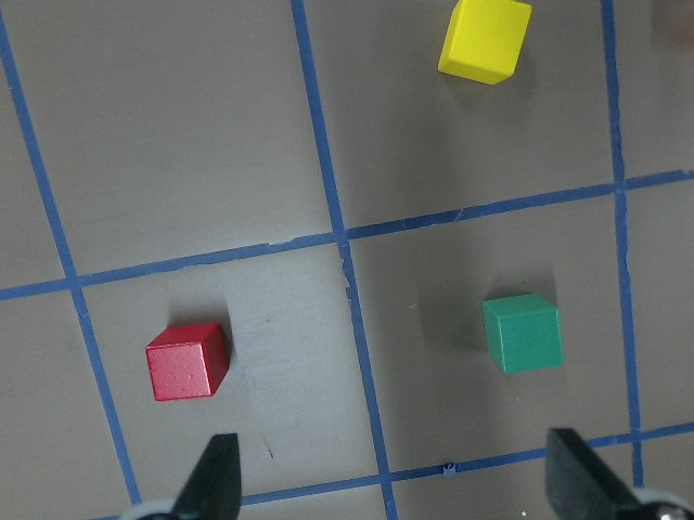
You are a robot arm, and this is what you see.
**Question:** Seen in this image, does the gripper lie right or left of the red block at pixel (187, 356)?
a. right
b. left
**Answer:** a

**Question:** Seen in the photo, is the red block at pixel (187, 356) positioned left or right of the green block at pixel (522, 324)?
a. right
b. left
**Answer:** b

